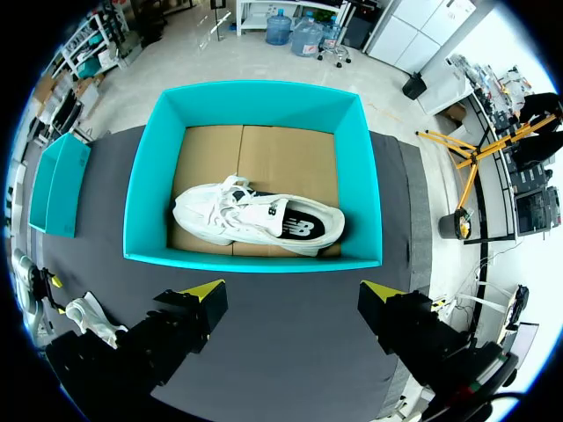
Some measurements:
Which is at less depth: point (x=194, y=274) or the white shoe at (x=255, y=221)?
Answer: white shoe at (x=255, y=221)
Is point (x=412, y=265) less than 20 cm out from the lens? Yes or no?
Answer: No
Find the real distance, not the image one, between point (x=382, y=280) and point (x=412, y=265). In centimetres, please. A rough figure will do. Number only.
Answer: 11
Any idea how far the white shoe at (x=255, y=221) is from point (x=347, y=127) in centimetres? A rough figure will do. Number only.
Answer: 26
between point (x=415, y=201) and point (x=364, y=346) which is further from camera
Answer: point (x=415, y=201)
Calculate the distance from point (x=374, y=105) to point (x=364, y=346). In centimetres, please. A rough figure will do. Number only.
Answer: 187
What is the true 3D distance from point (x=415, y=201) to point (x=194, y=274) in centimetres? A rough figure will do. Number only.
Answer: 56
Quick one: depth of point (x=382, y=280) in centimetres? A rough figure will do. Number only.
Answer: 37
